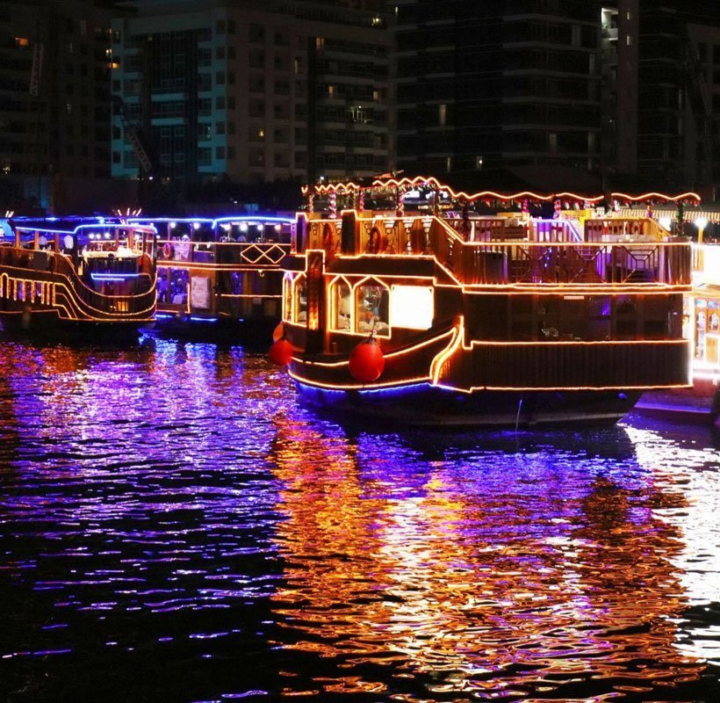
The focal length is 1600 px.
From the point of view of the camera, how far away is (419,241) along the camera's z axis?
41.4 m

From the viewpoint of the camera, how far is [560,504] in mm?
31312

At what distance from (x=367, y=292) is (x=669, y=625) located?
23.0 meters

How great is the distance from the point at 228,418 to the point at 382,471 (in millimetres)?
10053

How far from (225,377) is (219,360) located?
725 cm

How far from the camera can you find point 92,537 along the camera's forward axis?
28.4 metres

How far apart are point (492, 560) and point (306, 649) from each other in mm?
5833

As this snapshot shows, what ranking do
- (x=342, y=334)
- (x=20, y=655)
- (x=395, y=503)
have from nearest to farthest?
1. (x=20, y=655)
2. (x=395, y=503)
3. (x=342, y=334)

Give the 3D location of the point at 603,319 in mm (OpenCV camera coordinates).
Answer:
(5950, -783, 39094)

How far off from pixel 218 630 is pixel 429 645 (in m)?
3.03

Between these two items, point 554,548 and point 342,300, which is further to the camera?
point 342,300

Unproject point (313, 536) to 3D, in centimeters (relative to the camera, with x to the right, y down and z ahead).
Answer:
(-82, 330, 2855)

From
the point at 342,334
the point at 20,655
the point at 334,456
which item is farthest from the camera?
the point at 342,334

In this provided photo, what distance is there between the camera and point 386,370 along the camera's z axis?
135 ft

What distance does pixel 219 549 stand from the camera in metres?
27.5

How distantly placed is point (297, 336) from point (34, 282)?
1208 inches

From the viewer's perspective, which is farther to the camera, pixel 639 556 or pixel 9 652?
pixel 639 556

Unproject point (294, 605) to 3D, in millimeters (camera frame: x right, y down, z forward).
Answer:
(-970, 3771, 23750)

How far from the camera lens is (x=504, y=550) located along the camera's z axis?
2734 cm

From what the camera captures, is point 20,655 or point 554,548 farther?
point 554,548

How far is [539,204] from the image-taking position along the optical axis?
4562 cm

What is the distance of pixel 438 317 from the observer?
39688 millimetres

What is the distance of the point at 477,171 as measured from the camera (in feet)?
148
